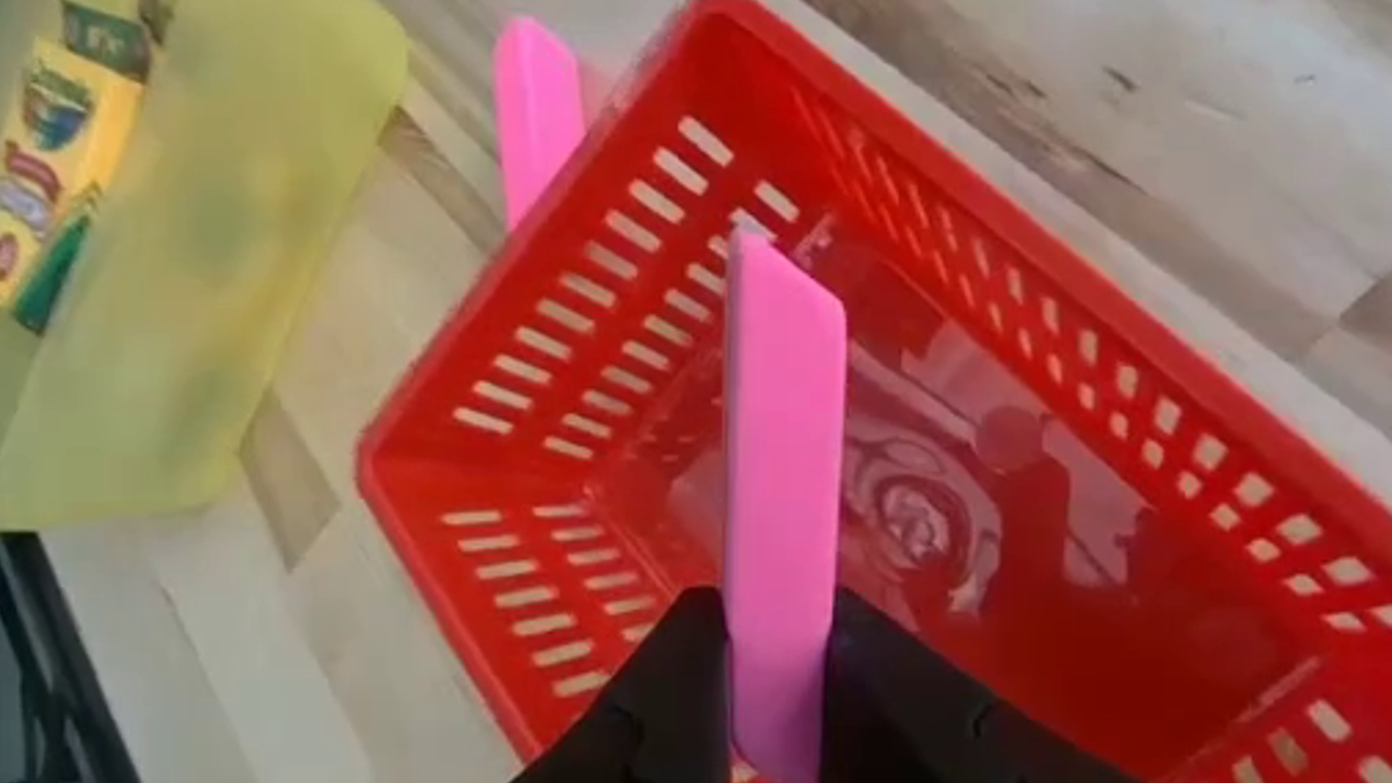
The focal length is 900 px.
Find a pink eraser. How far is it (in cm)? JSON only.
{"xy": [781, 467], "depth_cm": 8.8}
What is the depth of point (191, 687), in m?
0.293
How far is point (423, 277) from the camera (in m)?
0.256
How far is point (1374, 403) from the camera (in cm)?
14.4
